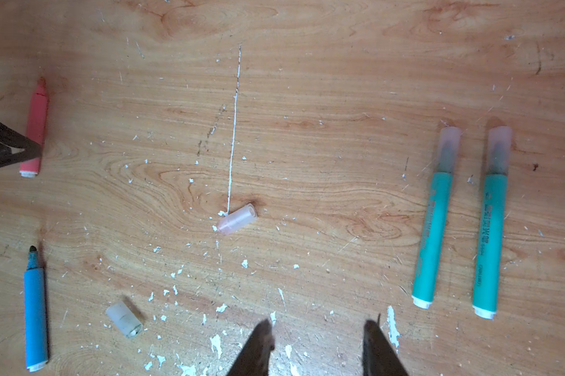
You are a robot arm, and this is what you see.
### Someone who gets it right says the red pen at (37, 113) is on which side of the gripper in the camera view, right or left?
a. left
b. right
a. left

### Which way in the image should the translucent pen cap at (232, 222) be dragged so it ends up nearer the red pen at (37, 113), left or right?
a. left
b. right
a. left

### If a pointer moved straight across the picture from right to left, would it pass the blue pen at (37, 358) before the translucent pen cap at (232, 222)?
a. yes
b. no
b. no

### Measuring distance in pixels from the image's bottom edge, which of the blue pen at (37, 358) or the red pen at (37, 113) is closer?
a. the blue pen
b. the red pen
a. the blue pen

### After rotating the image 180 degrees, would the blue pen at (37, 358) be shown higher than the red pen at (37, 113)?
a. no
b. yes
b. yes

